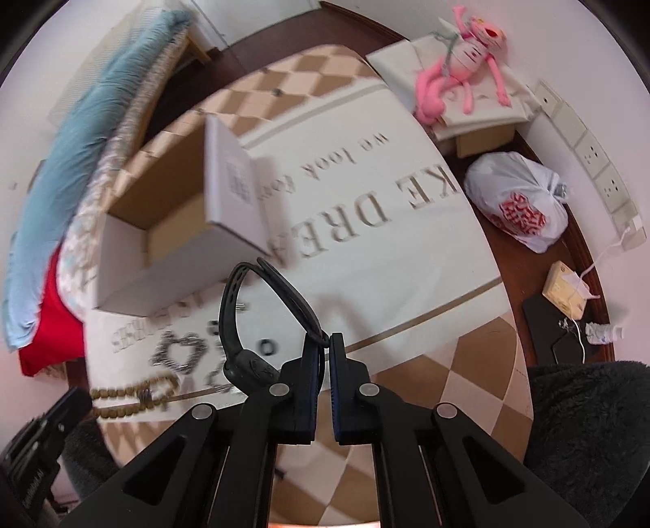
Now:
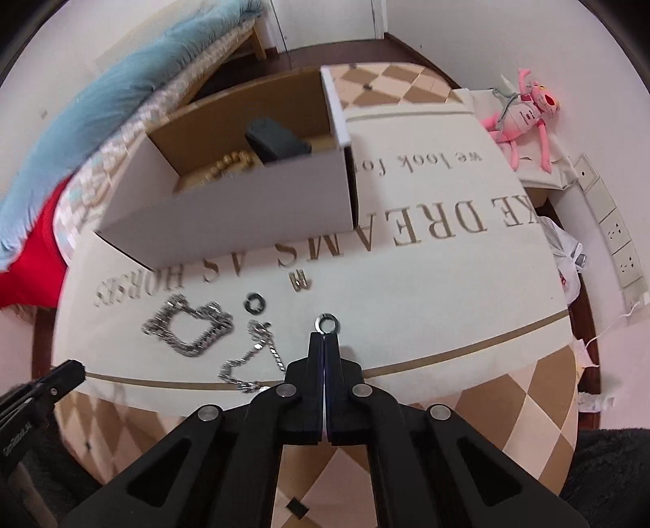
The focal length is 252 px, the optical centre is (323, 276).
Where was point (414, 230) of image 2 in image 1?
[318, 239]
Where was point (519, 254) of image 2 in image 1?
[430, 234]
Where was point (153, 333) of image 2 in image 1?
[158, 364]
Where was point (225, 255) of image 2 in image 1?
[189, 295]
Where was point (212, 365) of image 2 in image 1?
[200, 377]
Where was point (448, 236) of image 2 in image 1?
[351, 236]
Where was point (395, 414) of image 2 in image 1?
on the gripper
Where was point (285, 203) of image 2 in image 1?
[206, 257]
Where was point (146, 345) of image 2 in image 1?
[156, 373]
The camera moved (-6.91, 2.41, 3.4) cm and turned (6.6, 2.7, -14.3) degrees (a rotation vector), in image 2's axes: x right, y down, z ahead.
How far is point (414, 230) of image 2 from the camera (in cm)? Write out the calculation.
Match in image 1: (318, 239)
Lens distortion: small
Without the rotation = (318, 239) rotated by (-6.6, -2.7, 14.3) degrees = (312, 266)
Shift in x = 312 - 414 = -102 px
Pixels from centre = 312 - 323 = -11 px
Depth = (focal length * move right - pixels from centre * move ahead) / shift = (252 * (-6.91) - (-11) * 3.4) / (-102) = (-1741.32 - (-37.4)) / (-102) = -1703.92 / (-102) = 16.7 cm
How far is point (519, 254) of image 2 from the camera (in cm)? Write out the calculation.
Match in image 1: (430, 234)
Lens distortion: too large to triangulate
Estimated depth ~ 13.9 cm
